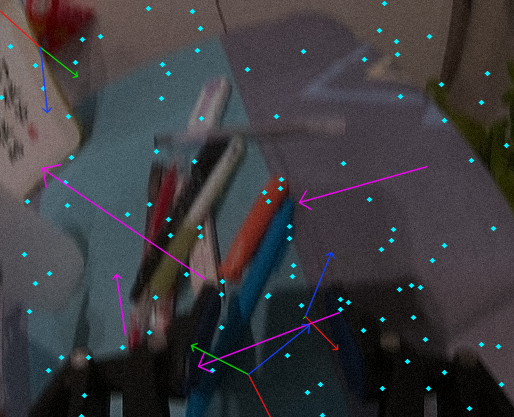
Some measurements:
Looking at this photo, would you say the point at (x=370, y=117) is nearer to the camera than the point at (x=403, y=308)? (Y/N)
N

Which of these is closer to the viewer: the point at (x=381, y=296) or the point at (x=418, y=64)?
The point at (x=381, y=296) is closer to the camera.

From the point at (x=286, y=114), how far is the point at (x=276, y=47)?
131 mm or so.

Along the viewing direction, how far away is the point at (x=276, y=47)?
Its depth is about 278 mm.

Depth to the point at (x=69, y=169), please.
The depth is 260 mm.

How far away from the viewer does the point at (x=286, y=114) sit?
Estimated at 210 mm.

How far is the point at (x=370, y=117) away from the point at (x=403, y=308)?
143 mm or so.

